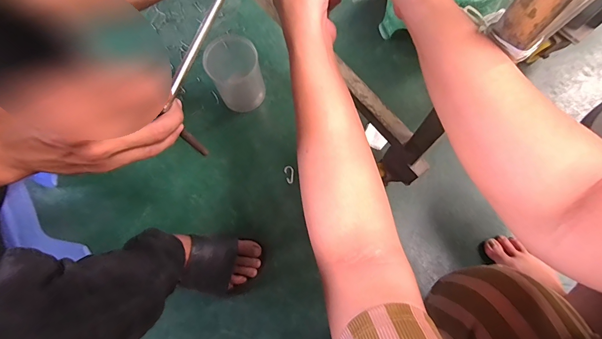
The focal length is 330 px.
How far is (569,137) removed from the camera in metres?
0.23

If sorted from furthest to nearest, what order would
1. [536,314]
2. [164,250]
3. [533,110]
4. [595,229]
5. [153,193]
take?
[153,193] > [164,250] > [536,314] > [533,110] > [595,229]

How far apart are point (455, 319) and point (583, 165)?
6.98 inches

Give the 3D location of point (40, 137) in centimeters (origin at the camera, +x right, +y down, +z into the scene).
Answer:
(-17.8, -2.2, 22.3)

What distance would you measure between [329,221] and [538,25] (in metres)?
0.21

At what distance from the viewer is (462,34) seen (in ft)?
0.84

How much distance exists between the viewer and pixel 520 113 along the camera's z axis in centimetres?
24.1

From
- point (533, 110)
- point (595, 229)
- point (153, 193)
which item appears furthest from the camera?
point (153, 193)

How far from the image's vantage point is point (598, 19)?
2.072 ft

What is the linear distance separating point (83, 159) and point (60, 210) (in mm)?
596

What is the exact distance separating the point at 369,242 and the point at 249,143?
476 mm

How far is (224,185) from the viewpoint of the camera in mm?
686

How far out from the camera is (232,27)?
0.79m

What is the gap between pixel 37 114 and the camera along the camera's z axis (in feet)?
0.74

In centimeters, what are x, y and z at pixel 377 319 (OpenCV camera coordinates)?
(5.2, 10.2, 22.1)

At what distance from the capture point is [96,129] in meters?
0.23

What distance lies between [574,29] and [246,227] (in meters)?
0.76

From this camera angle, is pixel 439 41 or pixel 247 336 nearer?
pixel 439 41

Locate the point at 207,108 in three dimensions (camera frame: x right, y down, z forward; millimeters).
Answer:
(-209, -135, 730)

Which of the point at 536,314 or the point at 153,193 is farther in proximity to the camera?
the point at 153,193

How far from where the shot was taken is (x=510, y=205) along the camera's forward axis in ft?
0.84

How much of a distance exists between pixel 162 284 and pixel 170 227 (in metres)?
0.30

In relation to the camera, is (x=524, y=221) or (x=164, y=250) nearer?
(x=524, y=221)
